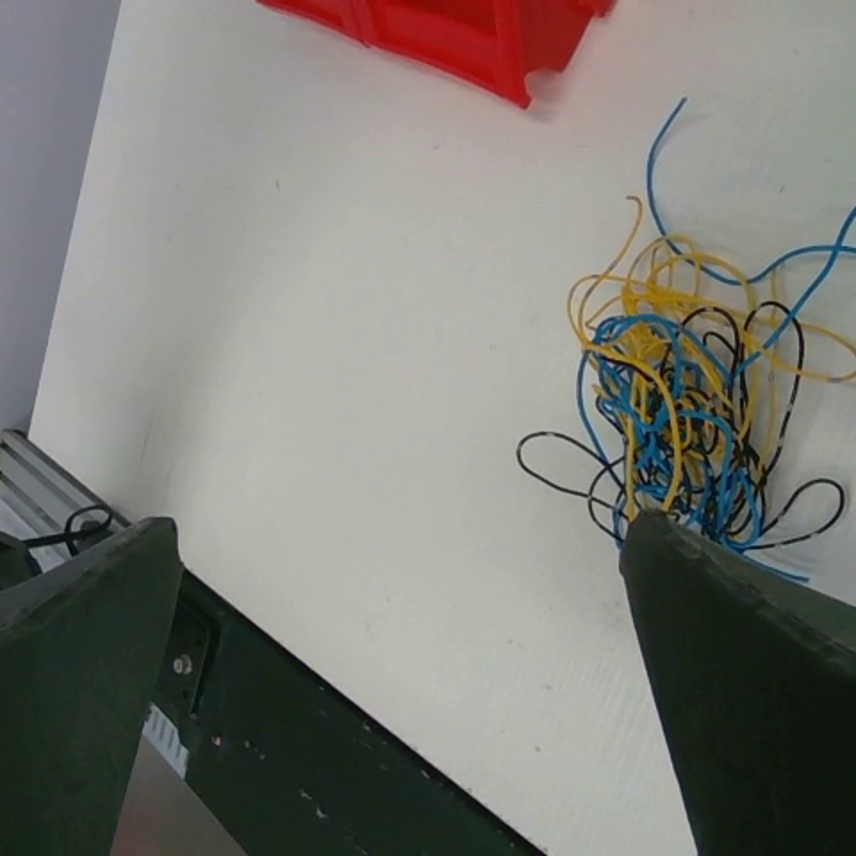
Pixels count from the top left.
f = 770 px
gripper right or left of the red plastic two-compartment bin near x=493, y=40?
left
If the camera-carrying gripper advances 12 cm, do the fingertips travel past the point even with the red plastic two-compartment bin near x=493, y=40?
no
